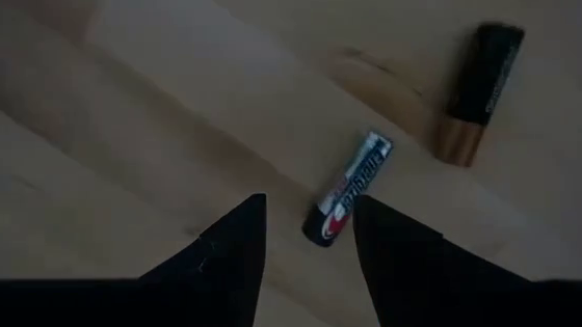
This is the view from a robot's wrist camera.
**Suppose the photo fades out column by column, beginning on the left. Is the dark gold-ended battery at 498,37 gone before the middle of the picture?**
No

**Which half of the photo should I crop off to keep the dark gold-ended battery at 498,37, left or right?**
Left

